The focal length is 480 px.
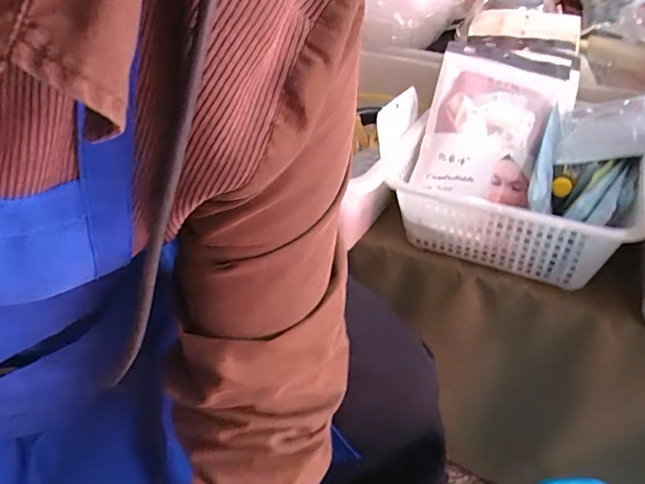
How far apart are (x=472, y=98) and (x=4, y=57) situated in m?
0.628

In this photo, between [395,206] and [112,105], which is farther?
[395,206]

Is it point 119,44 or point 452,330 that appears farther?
point 452,330

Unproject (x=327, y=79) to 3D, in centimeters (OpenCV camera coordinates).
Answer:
(0.2, -6.2, 18.3)

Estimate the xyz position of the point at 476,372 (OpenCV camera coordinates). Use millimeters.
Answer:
(202, 172, 638)

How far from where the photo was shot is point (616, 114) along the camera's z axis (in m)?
0.634

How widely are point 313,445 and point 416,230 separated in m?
0.373

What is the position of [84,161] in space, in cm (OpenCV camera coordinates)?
(-9.3, -3.2, 18.9)

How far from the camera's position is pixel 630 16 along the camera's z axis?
39.24 inches

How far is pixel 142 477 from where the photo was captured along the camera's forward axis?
0.486 metres

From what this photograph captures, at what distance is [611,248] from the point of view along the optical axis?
52.5 cm

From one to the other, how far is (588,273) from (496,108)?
0.250 meters

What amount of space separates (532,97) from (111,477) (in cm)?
68.5

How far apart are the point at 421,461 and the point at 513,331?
211 millimetres

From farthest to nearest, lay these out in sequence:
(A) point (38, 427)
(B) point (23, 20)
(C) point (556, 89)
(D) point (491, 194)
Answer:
(C) point (556, 89) > (D) point (491, 194) > (A) point (38, 427) > (B) point (23, 20)

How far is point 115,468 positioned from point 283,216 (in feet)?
1.239

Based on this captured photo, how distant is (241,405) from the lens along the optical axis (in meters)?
0.283

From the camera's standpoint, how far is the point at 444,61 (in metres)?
0.701

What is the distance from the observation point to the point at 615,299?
56.6cm

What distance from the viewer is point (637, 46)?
93.2 cm

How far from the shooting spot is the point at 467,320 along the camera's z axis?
2.062 feet

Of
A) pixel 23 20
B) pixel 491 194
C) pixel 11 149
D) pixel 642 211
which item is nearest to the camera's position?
pixel 23 20

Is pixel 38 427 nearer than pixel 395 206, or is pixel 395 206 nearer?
pixel 38 427
